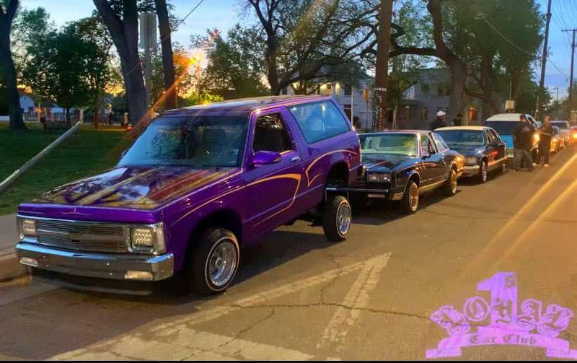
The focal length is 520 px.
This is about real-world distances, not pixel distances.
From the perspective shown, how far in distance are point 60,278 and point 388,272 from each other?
135 inches

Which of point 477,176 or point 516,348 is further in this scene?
point 477,176

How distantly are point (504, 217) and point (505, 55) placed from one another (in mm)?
28501

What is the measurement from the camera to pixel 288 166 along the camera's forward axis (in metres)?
6.16

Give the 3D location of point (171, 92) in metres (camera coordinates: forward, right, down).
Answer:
(14.28, -3.22, -2.45)

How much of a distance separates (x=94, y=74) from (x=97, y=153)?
2172cm

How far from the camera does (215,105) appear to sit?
661cm

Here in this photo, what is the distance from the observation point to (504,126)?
19.8m

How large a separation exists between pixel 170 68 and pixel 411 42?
95.4 ft

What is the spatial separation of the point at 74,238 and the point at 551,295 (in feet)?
15.0

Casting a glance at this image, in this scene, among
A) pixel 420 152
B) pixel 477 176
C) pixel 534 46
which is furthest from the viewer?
pixel 534 46

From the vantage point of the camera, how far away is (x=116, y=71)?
4478 centimetres

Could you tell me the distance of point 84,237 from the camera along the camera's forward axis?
4629 mm

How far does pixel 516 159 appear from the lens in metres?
17.3

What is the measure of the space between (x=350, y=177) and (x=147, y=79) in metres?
4.16

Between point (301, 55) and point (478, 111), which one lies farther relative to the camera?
point (478, 111)

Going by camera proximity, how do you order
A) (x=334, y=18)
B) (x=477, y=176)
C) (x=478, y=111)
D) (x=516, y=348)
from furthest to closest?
(x=478, y=111) > (x=334, y=18) > (x=477, y=176) > (x=516, y=348)

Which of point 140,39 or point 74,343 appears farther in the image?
point 140,39

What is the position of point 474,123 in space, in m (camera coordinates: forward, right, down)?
(50.72, 18.17, -5.62)

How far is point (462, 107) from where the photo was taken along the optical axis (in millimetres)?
41062

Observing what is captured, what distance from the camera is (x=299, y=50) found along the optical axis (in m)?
26.9

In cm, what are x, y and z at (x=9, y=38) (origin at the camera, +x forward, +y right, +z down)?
(3481, -1870, -955)

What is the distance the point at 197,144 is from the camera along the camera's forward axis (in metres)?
5.92
